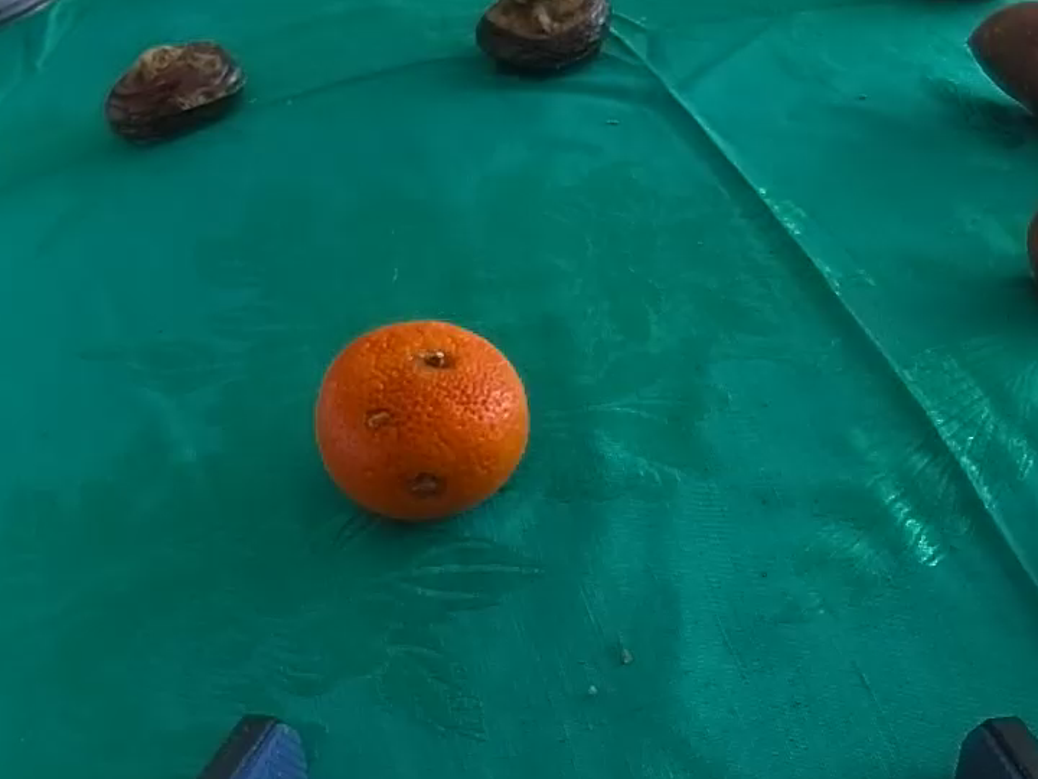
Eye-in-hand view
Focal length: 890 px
1. Ignore everything else; how wide is the small orange at column 421, row 411 in centimetres? Answer in JSON.
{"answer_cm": 3}
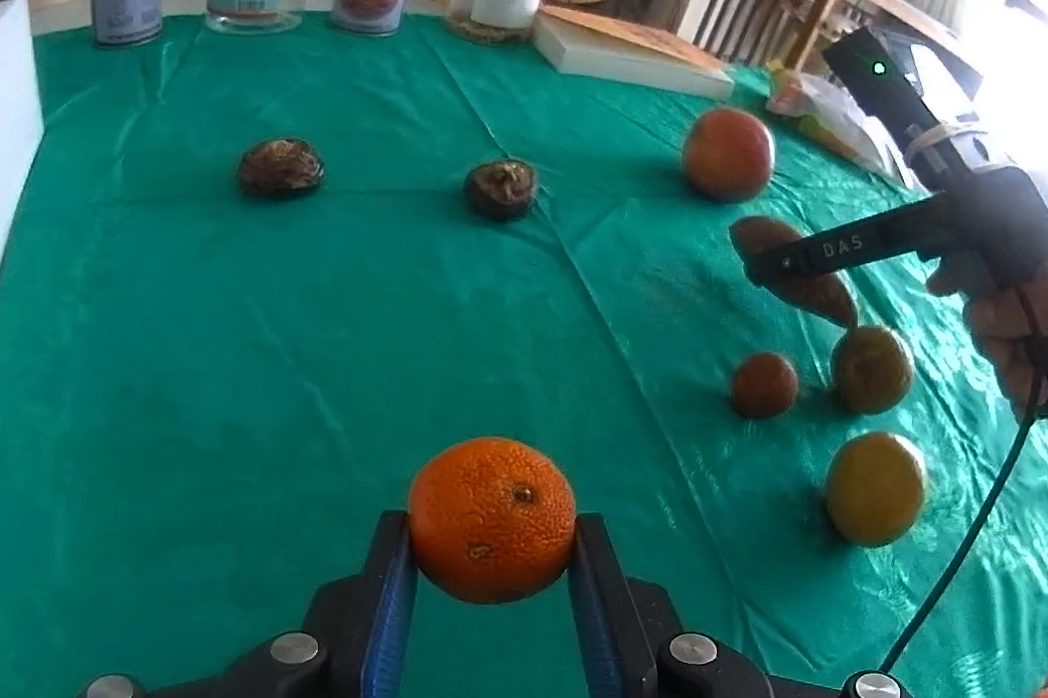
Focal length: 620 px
2. Ignore everything else; how wide is the orange at column 492, row 506 in centimetres? Answer in JSON.
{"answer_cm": 3}
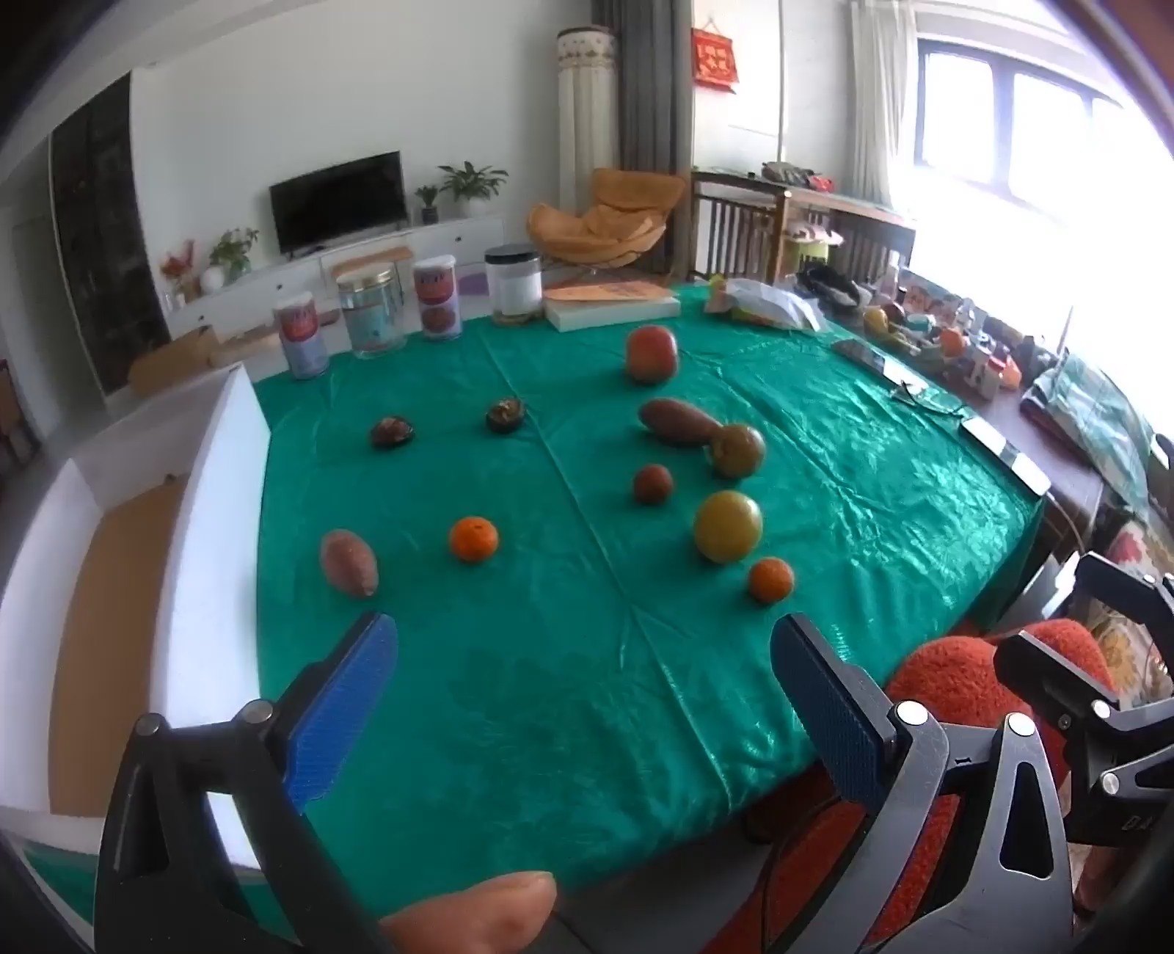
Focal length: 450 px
3. Ignore everything else; how wide is the oval reddish fruit at column 654, row 362 in centimetres? Answer in JSON.
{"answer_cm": 6}
